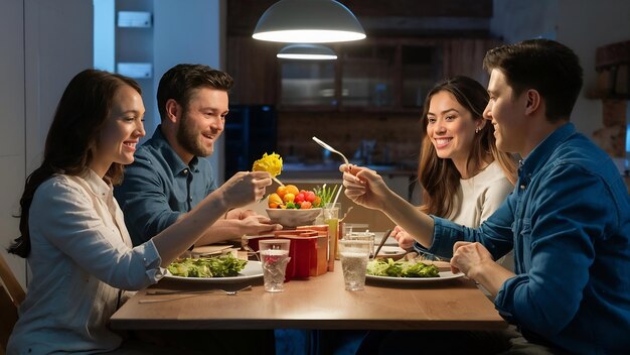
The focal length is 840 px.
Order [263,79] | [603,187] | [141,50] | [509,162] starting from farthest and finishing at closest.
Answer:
1. [263,79]
2. [141,50]
3. [509,162]
4. [603,187]

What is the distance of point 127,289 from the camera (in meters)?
2.06

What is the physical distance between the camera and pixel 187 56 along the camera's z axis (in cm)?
657

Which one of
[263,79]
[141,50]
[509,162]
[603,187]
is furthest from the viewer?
[263,79]

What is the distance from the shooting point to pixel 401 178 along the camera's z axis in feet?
25.9

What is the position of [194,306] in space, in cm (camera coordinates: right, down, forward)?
(-28, 30, 198)

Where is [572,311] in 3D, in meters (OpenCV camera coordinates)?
(0.57, 0.30, 1.88)

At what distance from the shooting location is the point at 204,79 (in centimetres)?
352

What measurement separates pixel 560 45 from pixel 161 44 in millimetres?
4808

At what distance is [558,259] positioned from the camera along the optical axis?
73.5 inches

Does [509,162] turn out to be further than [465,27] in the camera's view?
No

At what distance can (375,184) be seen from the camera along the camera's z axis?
2.70 meters

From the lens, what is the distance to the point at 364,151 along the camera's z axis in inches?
353

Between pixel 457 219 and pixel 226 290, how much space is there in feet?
4.44

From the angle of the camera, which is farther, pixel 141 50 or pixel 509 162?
pixel 141 50

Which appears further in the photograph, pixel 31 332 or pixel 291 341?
pixel 291 341

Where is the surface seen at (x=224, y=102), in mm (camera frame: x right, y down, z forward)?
(-384, -319, 3598)

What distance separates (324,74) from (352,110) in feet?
1.61

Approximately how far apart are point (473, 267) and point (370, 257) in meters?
0.65

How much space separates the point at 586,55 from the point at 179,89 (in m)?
4.42

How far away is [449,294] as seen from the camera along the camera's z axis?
215 centimetres

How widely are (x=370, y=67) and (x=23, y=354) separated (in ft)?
23.6

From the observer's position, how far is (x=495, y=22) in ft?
29.1
